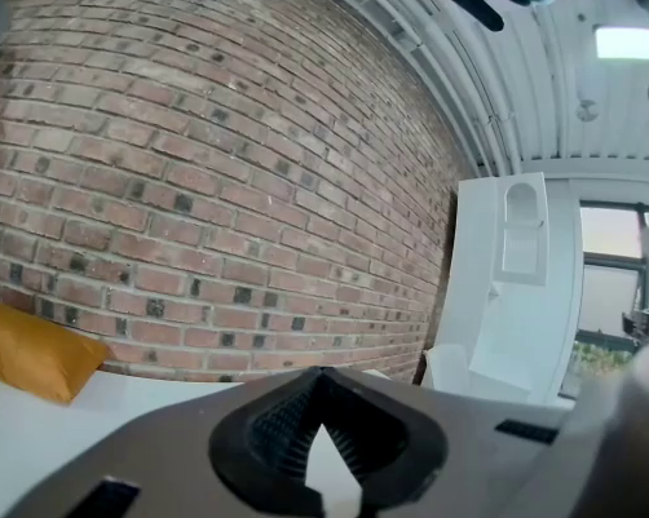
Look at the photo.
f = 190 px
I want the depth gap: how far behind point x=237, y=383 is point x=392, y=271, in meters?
0.377 m
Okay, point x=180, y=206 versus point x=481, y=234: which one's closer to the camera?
point x=180, y=206
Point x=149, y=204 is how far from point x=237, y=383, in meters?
0.478 m
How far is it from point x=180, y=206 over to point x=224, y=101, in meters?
0.288 m
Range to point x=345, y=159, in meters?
0.619 m
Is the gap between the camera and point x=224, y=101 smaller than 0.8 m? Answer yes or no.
yes
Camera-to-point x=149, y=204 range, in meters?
0.311 m
